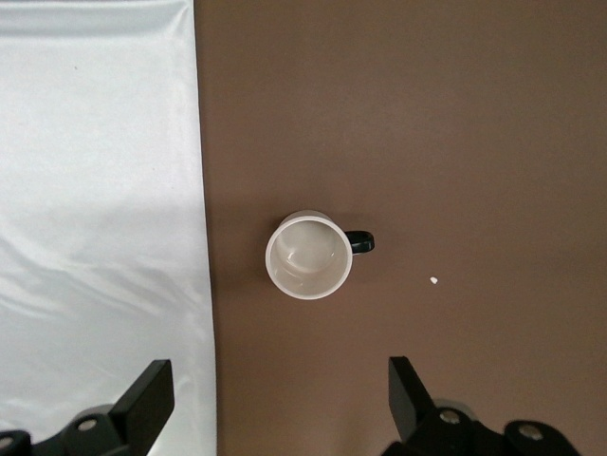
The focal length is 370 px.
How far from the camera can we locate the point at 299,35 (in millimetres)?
433

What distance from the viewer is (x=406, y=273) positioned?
19.17 inches

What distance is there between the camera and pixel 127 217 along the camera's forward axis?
0.47 metres

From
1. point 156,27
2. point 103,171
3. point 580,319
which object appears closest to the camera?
point 156,27

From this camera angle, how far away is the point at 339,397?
1.709 ft

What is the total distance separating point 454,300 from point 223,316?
314 mm

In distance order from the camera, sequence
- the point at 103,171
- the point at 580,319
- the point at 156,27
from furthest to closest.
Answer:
the point at 580,319, the point at 103,171, the point at 156,27

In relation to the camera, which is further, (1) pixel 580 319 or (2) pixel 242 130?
(1) pixel 580 319

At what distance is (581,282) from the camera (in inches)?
19.27

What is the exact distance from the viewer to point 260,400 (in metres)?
0.52

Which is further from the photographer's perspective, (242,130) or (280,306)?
(280,306)

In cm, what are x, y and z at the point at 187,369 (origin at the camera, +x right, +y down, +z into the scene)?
(-16.5, 19.4, 51.0)

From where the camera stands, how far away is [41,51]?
43.4 cm

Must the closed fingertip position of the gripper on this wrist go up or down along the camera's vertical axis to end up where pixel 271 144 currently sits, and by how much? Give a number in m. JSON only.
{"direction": "up", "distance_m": 0.165}

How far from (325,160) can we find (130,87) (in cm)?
25.3

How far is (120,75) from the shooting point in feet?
1.44

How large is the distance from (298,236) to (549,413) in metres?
0.45

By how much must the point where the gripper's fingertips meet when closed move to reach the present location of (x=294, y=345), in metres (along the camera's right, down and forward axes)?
(-0.005, 0.100, 0.343)

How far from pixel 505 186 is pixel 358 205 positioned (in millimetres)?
189

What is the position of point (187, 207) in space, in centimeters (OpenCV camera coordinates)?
(-15.2, -2.8, 47.0)

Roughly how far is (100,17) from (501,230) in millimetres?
558

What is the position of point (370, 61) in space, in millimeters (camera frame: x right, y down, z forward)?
(77, -201, 438)

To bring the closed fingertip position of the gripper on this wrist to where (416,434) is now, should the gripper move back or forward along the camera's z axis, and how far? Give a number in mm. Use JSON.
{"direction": "back", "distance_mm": 65}

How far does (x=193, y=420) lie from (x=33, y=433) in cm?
23.2

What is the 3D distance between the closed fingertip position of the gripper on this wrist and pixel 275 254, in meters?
0.29

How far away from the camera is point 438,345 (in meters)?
0.51
